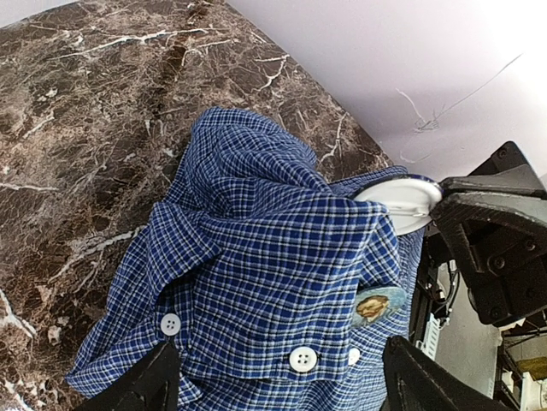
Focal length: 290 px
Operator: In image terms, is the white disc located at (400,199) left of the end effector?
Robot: no
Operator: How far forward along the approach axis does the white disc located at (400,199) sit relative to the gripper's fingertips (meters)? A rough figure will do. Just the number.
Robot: 0.04
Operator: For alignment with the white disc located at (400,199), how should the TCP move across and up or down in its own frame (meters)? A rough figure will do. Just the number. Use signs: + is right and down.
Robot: (0.05, -0.04)
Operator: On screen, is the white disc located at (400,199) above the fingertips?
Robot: yes
